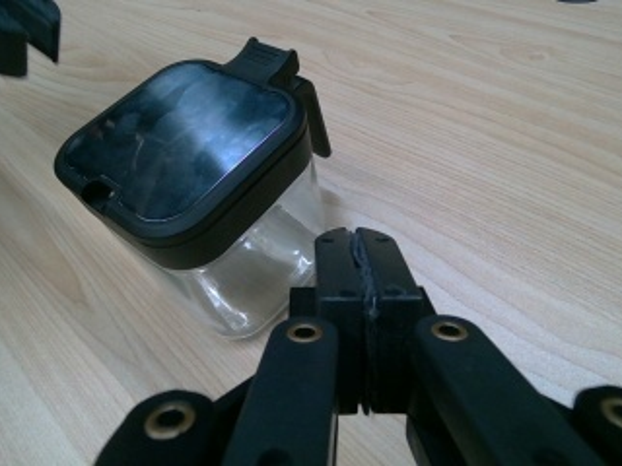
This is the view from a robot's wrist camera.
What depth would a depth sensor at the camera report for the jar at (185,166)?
136 mm.
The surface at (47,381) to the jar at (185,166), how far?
136 mm.
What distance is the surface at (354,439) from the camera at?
164 mm.
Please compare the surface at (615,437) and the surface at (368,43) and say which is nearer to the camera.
The surface at (615,437).
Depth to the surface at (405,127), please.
259 mm.
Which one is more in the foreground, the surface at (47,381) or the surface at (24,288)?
The surface at (47,381).
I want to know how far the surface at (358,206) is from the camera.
229 mm.
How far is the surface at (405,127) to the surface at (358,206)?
67 mm.
